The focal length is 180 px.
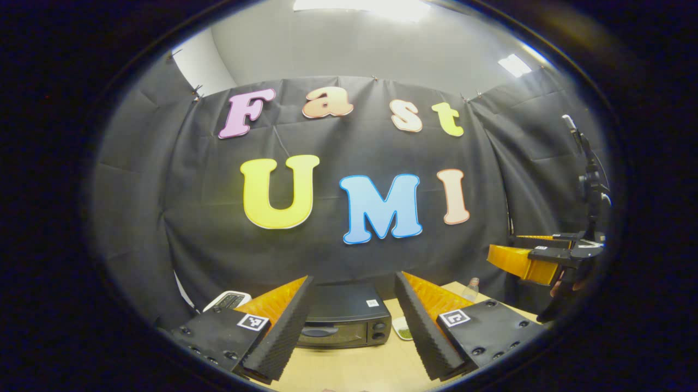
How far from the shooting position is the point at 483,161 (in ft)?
2.75

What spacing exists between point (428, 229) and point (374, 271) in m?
0.35

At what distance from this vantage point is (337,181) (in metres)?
0.74

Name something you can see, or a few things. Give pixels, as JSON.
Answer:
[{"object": "plain grey room wall", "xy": [349, 49]}]

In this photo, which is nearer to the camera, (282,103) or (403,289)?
(403,289)

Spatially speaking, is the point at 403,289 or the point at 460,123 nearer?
the point at 403,289

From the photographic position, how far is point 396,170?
0.77m

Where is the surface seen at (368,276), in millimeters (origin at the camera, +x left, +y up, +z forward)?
(-88, -408, 737)

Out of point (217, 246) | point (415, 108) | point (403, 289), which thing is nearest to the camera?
point (403, 289)

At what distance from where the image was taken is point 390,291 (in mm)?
748

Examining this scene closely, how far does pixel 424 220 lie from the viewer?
778 millimetres

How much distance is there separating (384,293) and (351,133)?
90.2 centimetres

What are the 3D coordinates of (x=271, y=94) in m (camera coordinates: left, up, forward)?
(0.419, 0.643, 0.701)

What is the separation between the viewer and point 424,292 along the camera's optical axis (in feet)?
0.33

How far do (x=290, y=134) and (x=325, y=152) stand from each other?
0.641ft

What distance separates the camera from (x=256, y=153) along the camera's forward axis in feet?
2.28

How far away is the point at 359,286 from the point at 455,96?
140.3cm

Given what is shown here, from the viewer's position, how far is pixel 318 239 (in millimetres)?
717
